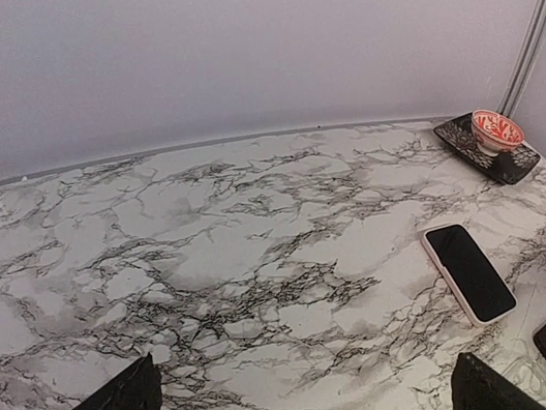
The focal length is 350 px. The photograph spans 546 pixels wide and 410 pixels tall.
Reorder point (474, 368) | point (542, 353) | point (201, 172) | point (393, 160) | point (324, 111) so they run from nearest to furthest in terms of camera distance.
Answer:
point (474, 368) < point (542, 353) < point (201, 172) < point (393, 160) < point (324, 111)

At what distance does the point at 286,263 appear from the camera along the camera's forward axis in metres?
0.405

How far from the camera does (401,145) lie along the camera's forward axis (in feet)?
1.965

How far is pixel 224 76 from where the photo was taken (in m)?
0.535

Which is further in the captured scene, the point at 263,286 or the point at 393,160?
the point at 393,160

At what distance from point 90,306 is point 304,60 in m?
0.486

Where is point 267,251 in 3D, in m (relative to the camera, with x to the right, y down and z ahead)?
(-0.007, 0.055, 0.416)

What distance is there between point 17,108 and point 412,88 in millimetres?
737

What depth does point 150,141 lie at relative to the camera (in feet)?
1.871

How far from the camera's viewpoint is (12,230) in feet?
1.365

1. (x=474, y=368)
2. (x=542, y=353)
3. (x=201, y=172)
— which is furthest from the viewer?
(x=201, y=172)

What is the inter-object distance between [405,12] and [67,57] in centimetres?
57.0

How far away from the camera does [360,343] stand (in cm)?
33.1

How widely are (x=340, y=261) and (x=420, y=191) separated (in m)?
0.199

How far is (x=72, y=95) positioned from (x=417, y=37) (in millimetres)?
616

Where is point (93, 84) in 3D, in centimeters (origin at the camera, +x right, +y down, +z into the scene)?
(-28.2, -18.4, 47.3)

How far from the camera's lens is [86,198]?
0.469m

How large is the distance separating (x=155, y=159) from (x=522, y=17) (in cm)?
85.0

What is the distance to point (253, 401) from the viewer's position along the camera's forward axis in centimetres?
28.8

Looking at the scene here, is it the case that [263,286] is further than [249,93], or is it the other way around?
[249,93]

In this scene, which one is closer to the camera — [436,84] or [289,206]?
[289,206]

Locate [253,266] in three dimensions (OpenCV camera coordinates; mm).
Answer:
(-22, 71, 400)

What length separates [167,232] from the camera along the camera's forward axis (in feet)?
1.415
